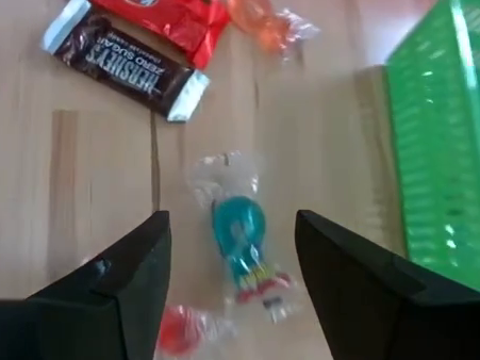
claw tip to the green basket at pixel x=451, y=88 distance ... 12.2 centimeters
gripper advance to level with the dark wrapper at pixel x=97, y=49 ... 7.3 centimeters
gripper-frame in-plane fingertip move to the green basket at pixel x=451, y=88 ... 9.8 centimeters right / 3.6 centimeters up
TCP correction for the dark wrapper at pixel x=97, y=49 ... 6.3 centimeters left / 5.2 centimeters up
